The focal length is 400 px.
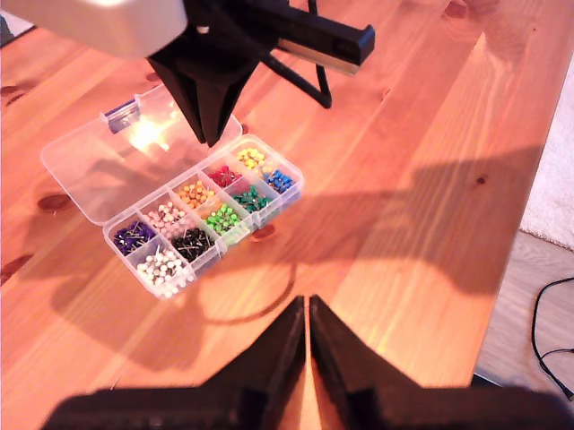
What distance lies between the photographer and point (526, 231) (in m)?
1.19

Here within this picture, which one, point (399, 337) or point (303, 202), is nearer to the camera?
point (399, 337)

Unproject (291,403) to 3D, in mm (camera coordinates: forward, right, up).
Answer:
(99, 0, -45)

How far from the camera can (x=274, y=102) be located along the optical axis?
0.36 metres

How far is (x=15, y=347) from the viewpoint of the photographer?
23.6cm

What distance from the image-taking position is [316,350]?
108mm

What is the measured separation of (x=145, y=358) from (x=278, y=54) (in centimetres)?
29.8

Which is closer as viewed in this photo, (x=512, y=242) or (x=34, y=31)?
(x=512, y=242)

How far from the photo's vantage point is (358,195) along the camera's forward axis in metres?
0.30

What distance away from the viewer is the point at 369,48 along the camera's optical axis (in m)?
0.17

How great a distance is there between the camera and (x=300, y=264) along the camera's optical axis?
0.27 metres

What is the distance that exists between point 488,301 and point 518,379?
868 mm

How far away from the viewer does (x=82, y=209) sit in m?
0.29

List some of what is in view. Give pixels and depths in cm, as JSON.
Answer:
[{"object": "lid", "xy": [181, 159], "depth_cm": 31.8}, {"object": "box", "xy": [206, 219], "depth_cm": 28.0}]

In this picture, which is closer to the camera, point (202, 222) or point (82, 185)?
point (202, 222)

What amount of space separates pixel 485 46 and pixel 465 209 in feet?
0.69

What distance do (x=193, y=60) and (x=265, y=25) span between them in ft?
0.12

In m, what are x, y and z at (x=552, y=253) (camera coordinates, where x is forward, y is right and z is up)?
(1.144, 0.726, -0.095)
